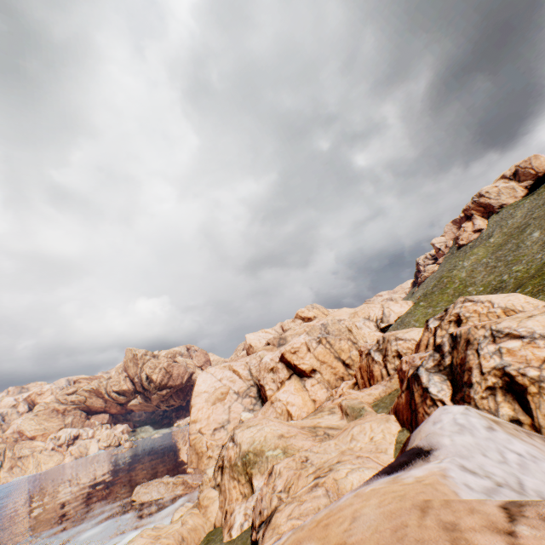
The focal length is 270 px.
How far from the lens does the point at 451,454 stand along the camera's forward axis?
4281mm

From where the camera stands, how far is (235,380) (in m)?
72.4

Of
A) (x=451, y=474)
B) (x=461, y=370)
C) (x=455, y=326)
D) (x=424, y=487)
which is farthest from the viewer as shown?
(x=455, y=326)

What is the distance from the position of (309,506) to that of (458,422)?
11543mm

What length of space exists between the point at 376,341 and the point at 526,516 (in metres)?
49.3

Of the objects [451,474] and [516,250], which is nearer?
[451,474]

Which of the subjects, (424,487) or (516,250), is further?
(516,250)

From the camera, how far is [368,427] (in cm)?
2017

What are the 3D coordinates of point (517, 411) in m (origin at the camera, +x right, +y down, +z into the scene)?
(11.07, 6.29, 12.32)

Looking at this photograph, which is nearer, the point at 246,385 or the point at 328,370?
the point at 328,370

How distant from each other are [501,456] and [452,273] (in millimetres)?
83224

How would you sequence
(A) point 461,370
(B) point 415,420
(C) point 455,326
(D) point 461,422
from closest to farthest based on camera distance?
1. (D) point 461,422
2. (A) point 461,370
3. (B) point 415,420
4. (C) point 455,326

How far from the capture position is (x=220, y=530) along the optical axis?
76.6 feet

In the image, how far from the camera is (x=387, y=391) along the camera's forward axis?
36250 mm

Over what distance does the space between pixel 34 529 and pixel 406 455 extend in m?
69.5

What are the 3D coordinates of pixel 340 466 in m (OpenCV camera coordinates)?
(3.74, 10.70, 15.05)

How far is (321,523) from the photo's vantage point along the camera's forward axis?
3617 mm

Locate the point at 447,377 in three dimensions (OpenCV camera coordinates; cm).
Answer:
(1105, 664, 1720)

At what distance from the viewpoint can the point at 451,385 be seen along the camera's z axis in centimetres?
1681

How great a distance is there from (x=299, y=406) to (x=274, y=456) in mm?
34786

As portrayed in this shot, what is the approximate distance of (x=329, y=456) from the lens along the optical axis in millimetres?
18047

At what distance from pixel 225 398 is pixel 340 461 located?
60.1 metres

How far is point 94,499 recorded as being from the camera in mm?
52625
